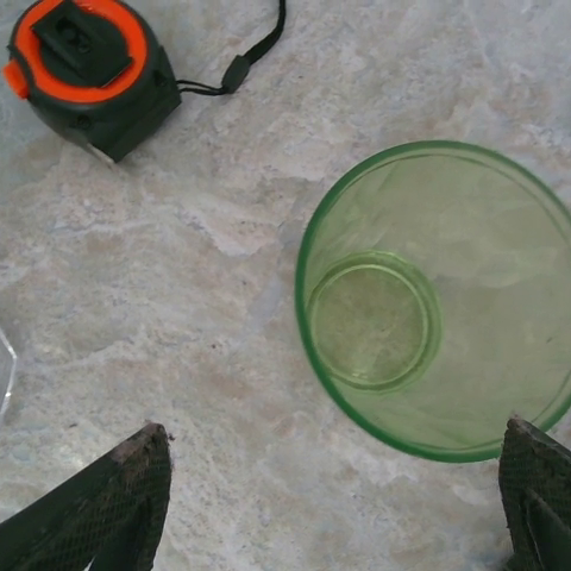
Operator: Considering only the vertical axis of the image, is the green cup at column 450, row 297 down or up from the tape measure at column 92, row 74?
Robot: down
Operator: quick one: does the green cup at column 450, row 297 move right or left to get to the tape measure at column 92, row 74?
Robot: left
